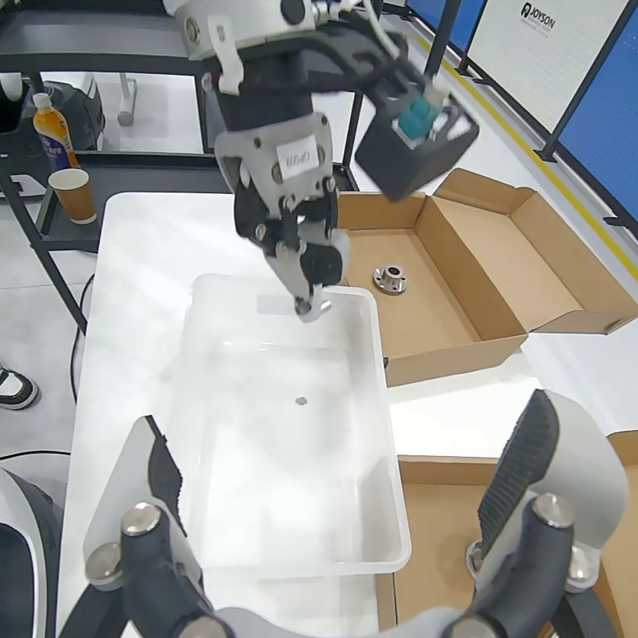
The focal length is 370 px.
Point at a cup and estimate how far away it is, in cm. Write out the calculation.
Location: (73, 187)
Edge pixels: (66, 169), (78, 223)
Size in pixels = √((78 − 66)² + (223 − 169)²) = 55 px
True size ≈ 11.7 cm
Distance from the camera = focal length × true size / size in pixels = 370 × 11.7 / 55 = 78.7 cm
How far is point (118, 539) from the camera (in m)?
0.077
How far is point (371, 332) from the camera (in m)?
0.386
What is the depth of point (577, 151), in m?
2.120
